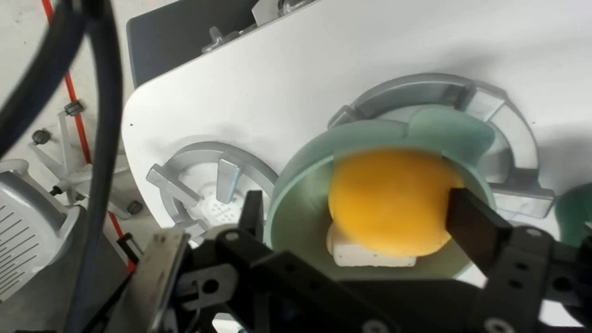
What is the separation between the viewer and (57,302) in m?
1.638

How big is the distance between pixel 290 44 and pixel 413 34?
72mm

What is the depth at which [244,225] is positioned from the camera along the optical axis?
0.410 feet

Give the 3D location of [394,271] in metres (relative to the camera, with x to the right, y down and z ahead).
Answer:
(0.058, 0.062, 0.199)

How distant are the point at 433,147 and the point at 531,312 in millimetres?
78

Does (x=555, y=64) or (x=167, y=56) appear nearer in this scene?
(x=555, y=64)

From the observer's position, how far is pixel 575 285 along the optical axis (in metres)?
0.112

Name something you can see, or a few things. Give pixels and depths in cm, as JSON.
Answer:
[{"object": "orange sponge", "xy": [391, 203], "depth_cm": 15.9}]

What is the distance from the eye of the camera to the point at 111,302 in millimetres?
1778

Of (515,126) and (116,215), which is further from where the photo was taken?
(116,215)

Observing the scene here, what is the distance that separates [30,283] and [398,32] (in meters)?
1.928

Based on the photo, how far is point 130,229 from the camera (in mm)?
1897

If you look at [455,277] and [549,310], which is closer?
[455,277]

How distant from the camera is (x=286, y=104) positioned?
0.234 m

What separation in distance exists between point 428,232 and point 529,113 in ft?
0.321

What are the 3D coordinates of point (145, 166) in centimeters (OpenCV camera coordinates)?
(-14.1, 0.0, 32.0)

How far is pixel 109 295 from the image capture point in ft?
6.190

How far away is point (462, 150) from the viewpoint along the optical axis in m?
0.139
